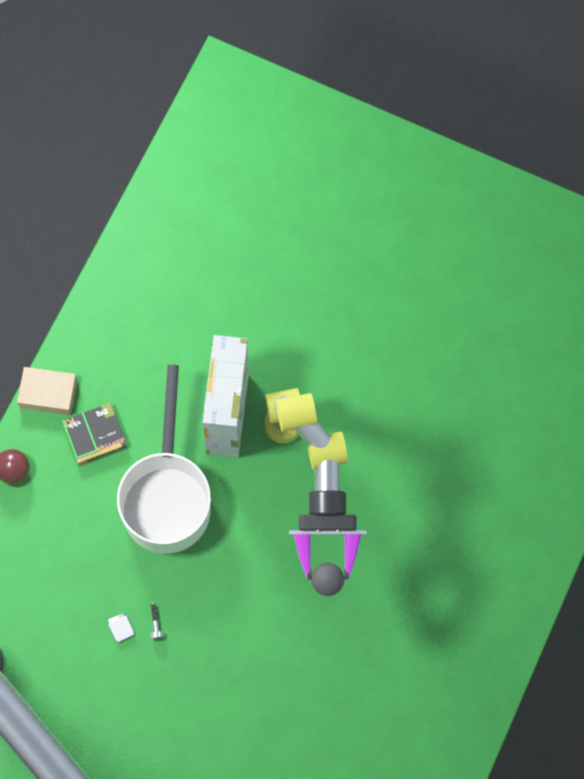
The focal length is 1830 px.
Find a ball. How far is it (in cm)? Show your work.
Location: (328, 579)
Edge pixels: (311, 579), (344, 579)
Size in pixels = 344 - 311 = 33 px
Physical size ~ 5.5 cm
Depth = focal length * physical size / size in pixels = 1830 * 5.5 / 33 = 305.0 cm
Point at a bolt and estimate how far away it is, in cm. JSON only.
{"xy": [155, 624], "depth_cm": 335.2}
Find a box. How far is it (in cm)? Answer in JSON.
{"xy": [226, 396], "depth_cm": 327.9}
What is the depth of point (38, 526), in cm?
342.0
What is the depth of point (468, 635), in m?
3.371
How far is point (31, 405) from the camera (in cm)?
345.5
